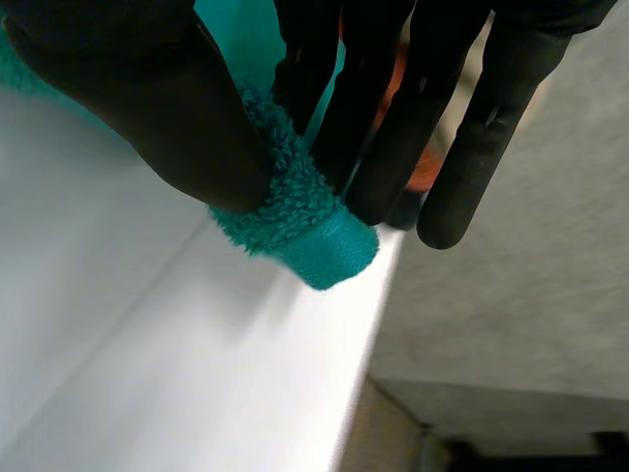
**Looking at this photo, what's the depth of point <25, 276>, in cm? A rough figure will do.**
I'd say 14 cm.

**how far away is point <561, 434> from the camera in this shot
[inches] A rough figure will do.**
Roughly 44 in from the viewpoint.

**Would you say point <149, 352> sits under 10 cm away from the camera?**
no

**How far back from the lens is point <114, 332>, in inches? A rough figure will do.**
Depth: 6 in.

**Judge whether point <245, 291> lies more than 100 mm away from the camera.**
yes

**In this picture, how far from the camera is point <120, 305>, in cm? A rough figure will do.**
Its depth is about 17 cm.

